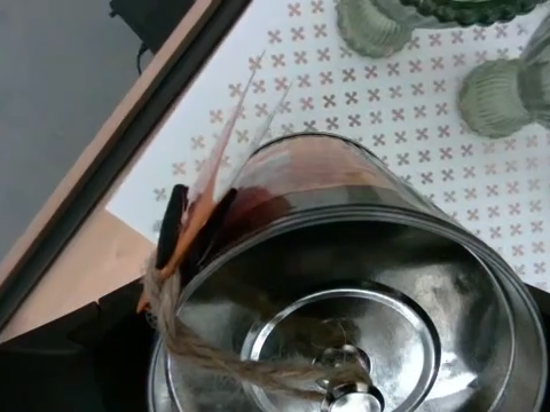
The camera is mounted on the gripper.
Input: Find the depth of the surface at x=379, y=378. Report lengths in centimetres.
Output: 8.0
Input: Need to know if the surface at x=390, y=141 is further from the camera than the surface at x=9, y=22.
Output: No.
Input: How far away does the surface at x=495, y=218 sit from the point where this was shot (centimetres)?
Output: 18.3
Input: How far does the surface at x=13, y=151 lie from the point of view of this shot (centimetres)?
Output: 113.4
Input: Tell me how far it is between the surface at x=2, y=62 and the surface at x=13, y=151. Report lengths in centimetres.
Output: 26.3
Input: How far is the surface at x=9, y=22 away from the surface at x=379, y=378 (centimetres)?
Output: 143.0
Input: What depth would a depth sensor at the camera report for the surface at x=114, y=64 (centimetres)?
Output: 110.3
